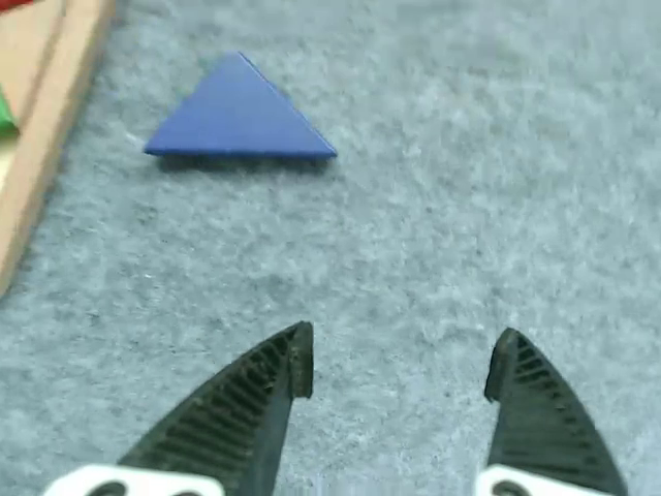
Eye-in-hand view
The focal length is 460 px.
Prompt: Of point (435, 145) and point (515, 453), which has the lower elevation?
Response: Point (435, 145)

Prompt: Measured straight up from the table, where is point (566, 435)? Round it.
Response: 9 cm

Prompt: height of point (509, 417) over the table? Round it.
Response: 8 cm

